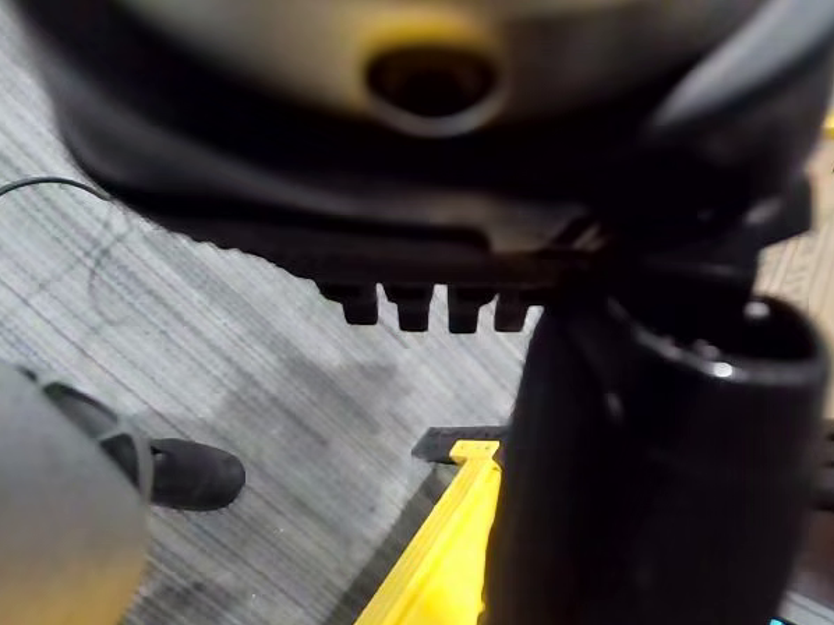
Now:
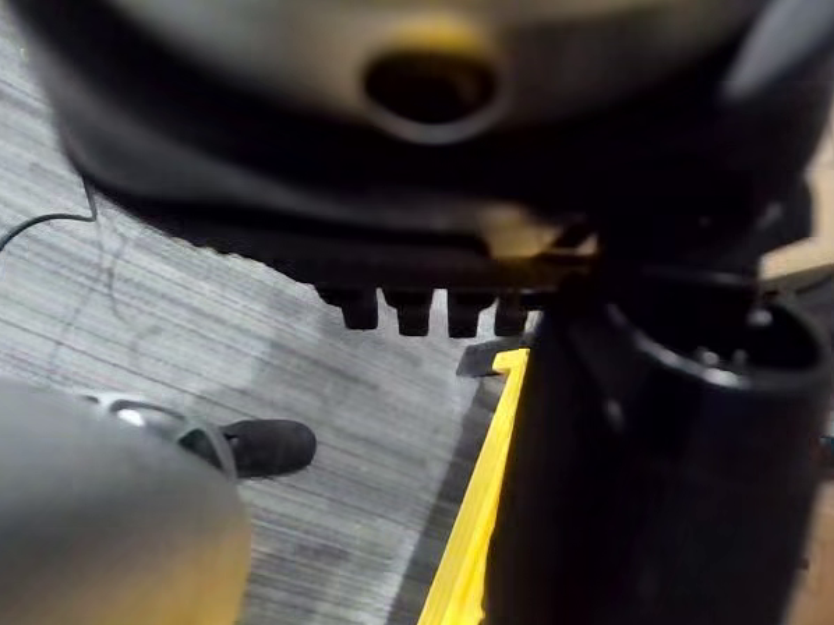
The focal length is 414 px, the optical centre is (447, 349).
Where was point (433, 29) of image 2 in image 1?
moved
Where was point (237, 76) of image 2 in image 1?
on the gripper
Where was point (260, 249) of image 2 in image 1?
on the gripper
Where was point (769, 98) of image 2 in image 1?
on the gripper
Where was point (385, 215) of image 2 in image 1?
on the gripper
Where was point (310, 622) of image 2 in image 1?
out of view
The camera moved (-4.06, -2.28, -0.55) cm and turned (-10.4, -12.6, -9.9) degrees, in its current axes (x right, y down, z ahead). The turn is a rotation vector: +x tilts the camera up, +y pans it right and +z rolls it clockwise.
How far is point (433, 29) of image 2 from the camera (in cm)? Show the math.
Match in image 1: it moved, so can't triangulate
Estimated depth: about 3.7 cm
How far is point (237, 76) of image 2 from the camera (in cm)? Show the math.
Match in image 1: it moves with the camera, so can't triangulate
Estimated depth: about 4.3 cm
